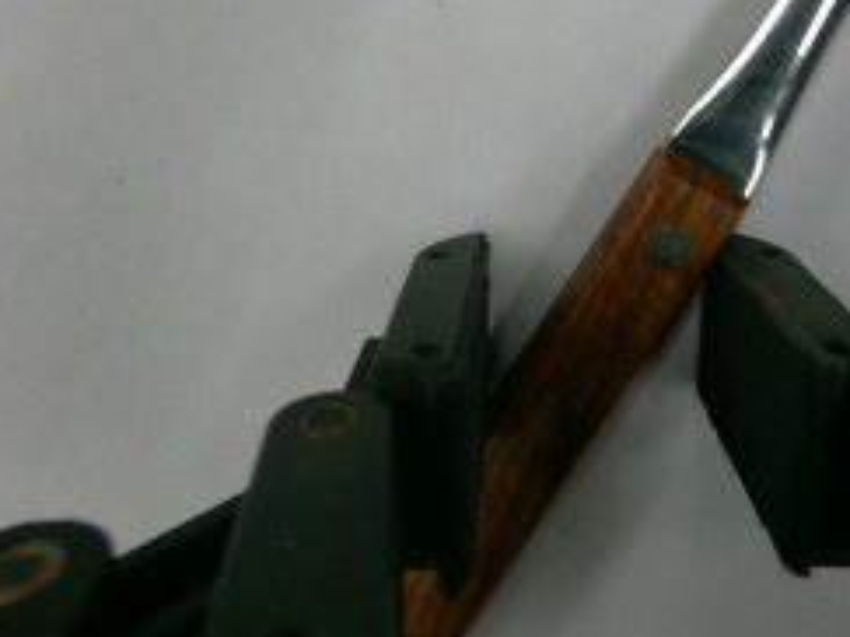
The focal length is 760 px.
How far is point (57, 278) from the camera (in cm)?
11.0
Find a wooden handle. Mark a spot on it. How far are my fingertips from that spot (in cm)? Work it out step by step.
Where the fingertips would meet: at (599, 292), depth ≈ 11.4 cm
Wooden handle: at (631, 285), depth ≈ 9.1 cm
Forward = object depth - fingertip depth = 9.1 - 11.4 = -2.3 cm
Right of the fingertips ≈ 0.2 cm
Down from the fingertips ≈ -0.2 cm
Straight-line distance = sqrt(forward^2 + right^2 + down^2) = sqrt((-2.3)^2 + 0.2^2 + (-0.2)^2) = 2.3 cm
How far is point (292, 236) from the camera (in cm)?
10.9
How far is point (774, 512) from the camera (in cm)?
7.6
